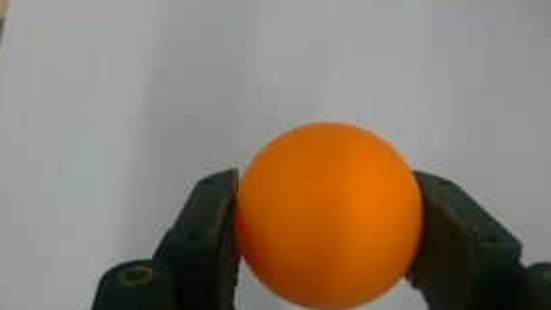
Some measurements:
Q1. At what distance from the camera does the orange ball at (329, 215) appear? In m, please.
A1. 0.072 m.

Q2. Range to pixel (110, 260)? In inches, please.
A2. 10.9 in.

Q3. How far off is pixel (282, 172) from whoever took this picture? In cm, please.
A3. 7.7 cm.

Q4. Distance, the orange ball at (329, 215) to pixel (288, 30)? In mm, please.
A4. 221 mm.

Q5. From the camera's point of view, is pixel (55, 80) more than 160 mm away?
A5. Yes.

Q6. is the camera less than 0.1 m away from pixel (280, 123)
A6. No.

